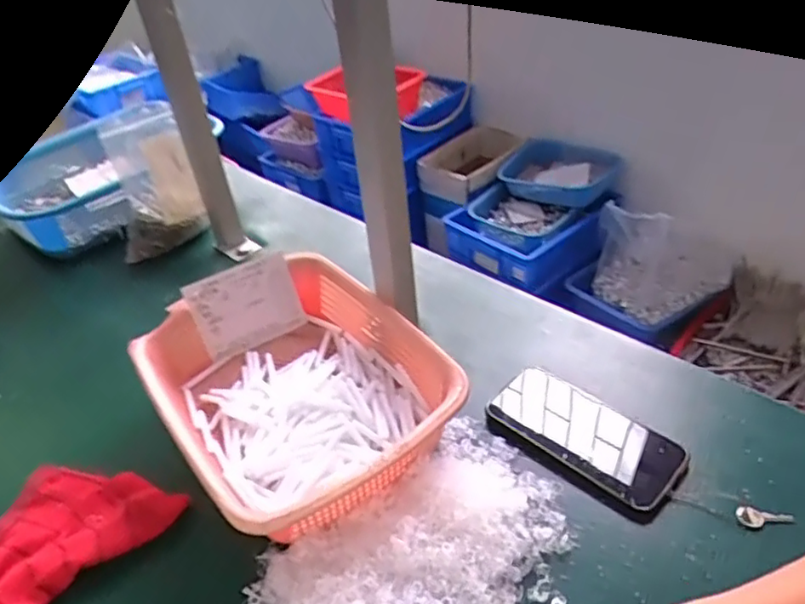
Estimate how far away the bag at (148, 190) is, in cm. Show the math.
Edge pixels: (124, 108), (170, 250)
Real span ≈ 19.4 cm
Span in the image = √((170 - 124)² + (250 - 108)²) = 149 px
Focal length ≈ 610 px
Distance = focal length × real span / span in the image = 610 × 19.4 / 149 = 79.4 cm
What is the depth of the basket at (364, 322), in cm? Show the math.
Edge pixels: (205, 491), (436, 343)
Real span ≈ 25.1 cm
Span in the image = √((436 - 205)² + (491 - 343)²) = 274 px
Distance = focal length × real span / span in the image = 610 × 25.1 / 274 = 55.9 cm
